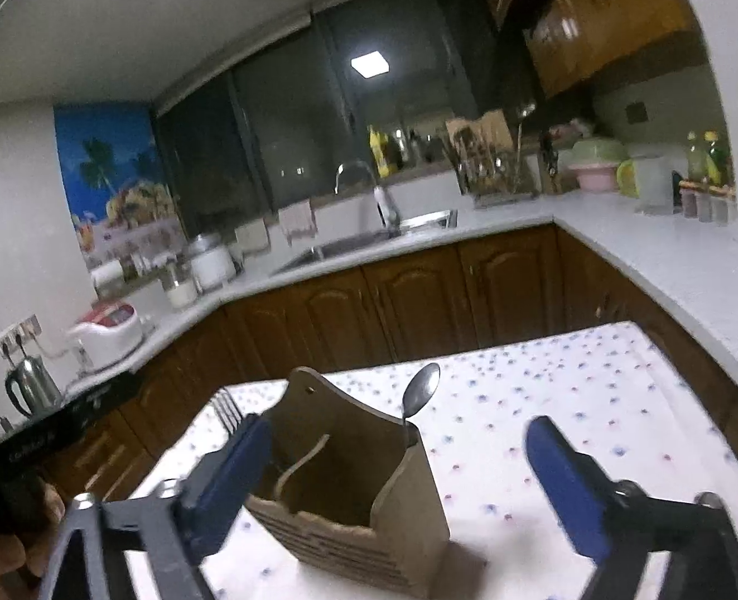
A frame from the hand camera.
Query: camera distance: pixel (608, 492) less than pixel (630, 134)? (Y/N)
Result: Y
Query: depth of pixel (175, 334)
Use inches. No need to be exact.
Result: 47
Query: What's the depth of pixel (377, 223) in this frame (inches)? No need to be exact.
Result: 68
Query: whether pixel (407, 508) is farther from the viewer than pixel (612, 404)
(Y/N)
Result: N
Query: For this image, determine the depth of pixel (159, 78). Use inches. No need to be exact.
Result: 63
